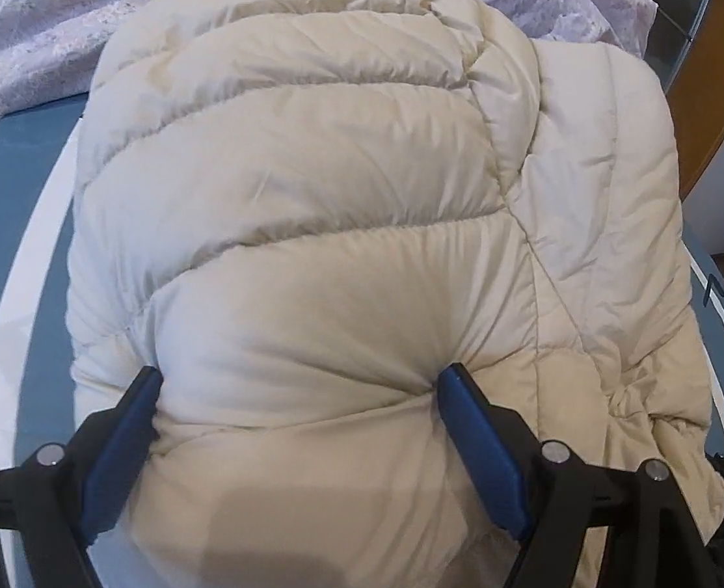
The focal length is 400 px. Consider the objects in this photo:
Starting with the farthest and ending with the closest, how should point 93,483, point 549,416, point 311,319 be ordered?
1. point 549,416
2. point 311,319
3. point 93,483

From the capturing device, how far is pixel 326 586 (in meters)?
0.08

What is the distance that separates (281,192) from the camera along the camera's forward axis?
0.09 m

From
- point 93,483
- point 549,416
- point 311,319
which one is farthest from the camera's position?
point 549,416

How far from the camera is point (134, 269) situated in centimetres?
9.3

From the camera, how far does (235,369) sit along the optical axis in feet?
0.29

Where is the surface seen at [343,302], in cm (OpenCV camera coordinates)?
(-0.4, 0.2, 9.5)

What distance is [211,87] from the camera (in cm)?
9.3

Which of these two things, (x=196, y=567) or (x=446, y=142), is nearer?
(x=196, y=567)

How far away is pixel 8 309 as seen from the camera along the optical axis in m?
0.15

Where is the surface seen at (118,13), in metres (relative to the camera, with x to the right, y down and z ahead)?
(-0.210, -0.253, 0.241)

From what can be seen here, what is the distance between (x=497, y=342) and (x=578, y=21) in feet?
1.43

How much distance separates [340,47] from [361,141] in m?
0.03

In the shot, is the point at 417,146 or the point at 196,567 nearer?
the point at 196,567

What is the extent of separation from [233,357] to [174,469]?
34 mm

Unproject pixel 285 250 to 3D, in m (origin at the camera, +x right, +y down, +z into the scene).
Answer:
(-0.018, -0.010, 0.092)

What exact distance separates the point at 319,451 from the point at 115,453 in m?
0.05

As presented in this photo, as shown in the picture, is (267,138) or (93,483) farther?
(267,138)

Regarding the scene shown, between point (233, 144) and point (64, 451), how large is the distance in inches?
3.28

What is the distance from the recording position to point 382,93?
0.10 meters

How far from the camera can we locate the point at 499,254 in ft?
0.39

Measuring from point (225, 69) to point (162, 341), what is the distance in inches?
3.01

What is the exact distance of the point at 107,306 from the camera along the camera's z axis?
98 millimetres
